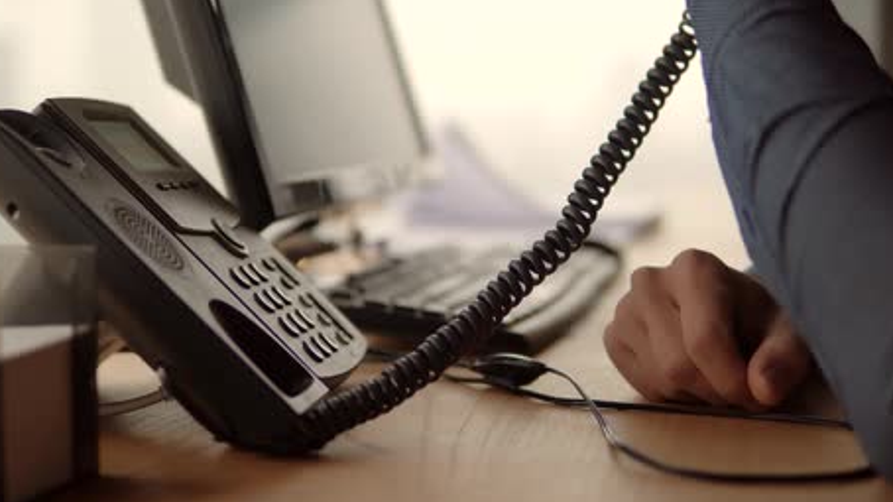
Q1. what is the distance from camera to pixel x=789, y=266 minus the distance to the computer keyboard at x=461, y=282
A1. -481 millimeters

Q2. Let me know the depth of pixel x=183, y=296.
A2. 1149 millimeters

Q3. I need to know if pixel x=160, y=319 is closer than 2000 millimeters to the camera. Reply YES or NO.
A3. YES

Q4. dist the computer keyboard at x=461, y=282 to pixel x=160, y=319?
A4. 518 millimeters

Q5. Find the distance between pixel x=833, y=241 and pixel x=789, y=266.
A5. 37 millimeters

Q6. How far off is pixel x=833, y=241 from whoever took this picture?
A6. 1119 millimeters

